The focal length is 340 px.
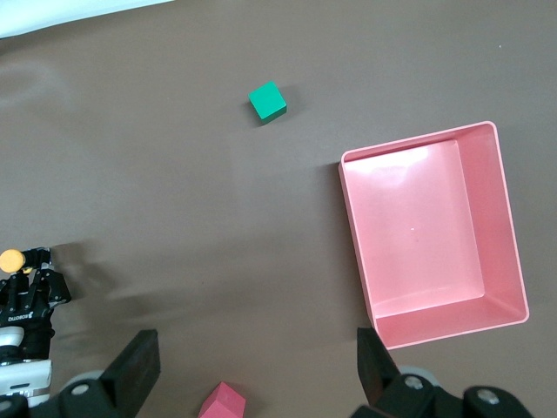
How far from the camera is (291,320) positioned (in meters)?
0.636

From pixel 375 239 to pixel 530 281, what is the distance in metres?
0.300

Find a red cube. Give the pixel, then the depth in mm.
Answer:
(222, 402), 592 mm

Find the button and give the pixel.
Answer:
(11, 259)

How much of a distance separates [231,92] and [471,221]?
1.640ft

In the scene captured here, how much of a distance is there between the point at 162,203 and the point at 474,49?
0.631 metres

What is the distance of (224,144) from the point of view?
617 mm

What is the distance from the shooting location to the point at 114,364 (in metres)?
0.118

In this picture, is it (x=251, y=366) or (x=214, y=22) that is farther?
(x=251, y=366)

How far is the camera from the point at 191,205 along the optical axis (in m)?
0.626

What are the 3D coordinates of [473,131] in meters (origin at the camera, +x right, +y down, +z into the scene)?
(0.315, -0.130, 0.546)

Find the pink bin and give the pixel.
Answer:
(419,144)

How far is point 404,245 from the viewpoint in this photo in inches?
24.46

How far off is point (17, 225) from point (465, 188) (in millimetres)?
840

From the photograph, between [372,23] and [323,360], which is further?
[323,360]

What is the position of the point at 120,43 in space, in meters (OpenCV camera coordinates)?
(-0.292, -0.305, 0.609)

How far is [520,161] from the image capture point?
607 millimetres

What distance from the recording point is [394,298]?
0.628m

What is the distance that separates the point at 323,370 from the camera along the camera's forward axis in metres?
0.641
